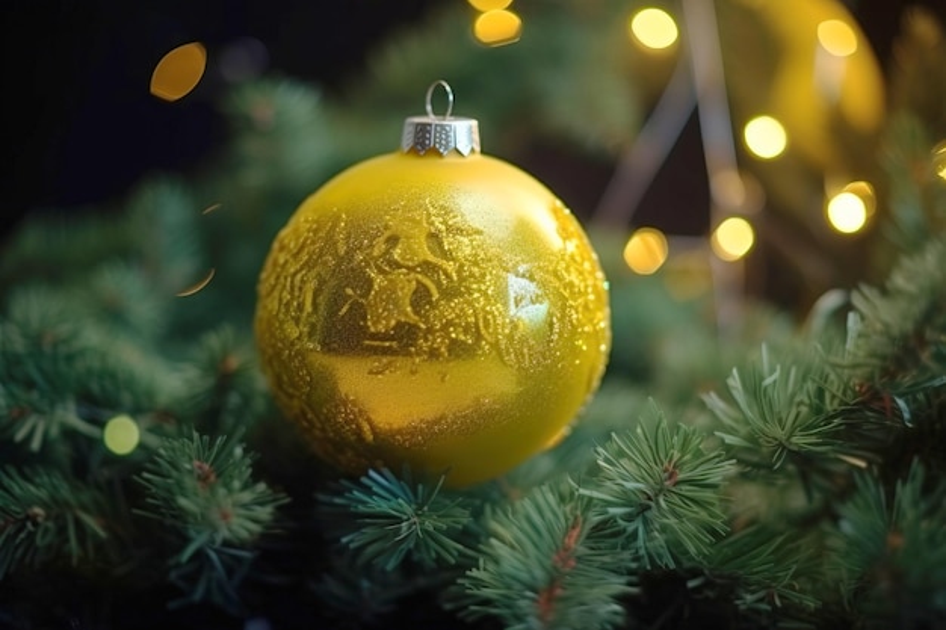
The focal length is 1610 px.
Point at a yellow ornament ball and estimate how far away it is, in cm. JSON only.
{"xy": [434, 311], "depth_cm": 35.1}
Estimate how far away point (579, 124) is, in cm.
53.7
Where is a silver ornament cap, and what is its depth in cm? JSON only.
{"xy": [440, 129], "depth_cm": 37.3}
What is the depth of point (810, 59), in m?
0.51
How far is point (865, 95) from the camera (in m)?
0.49
